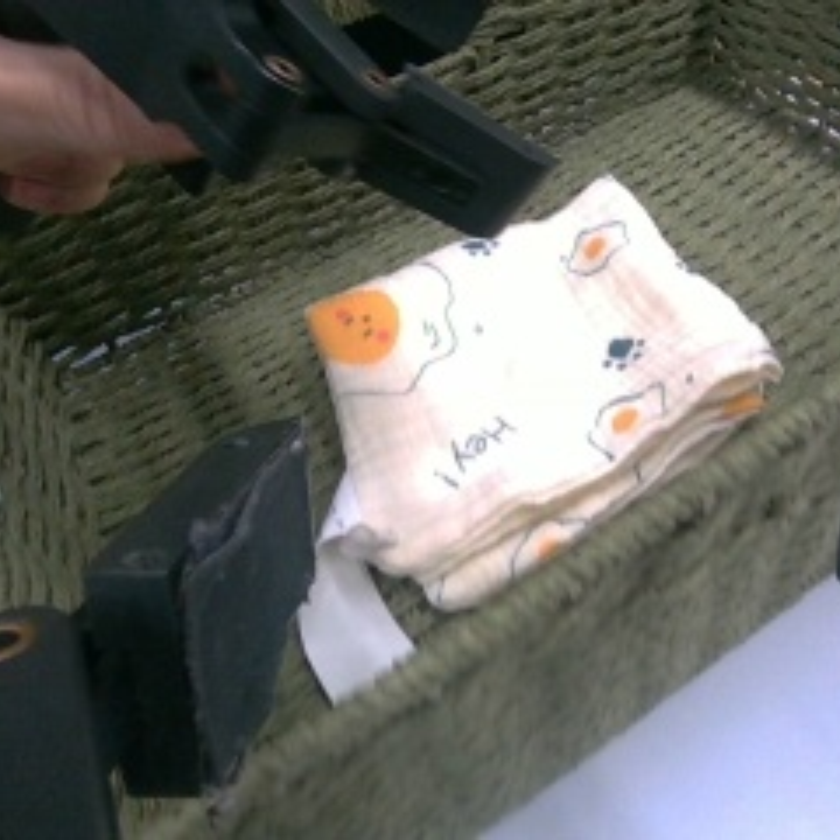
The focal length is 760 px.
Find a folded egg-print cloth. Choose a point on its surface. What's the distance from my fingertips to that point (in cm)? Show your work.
Where the fingertips would meet: at (573, 463), depth ≈ 11.2 cm
Folded egg-print cloth: at (544, 397), depth ≈ 26.9 cm
Ahead = object depth − fingertip depth = 26.9 − 11.2 = 15.7 cm
Right of the fingertips ≈ 0.2 cm
Down from the fingertips ≈ -1.4 cm
Straight-line distance = √(ahead² + right² + down²) = √(15.7² + 0.2² + (-1.4)²) = 15.8 cm
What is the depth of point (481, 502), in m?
0.238
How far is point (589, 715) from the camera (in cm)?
18.4
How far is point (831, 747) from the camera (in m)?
0.211
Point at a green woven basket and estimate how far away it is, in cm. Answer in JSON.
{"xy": [680, 579], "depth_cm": 15.3}
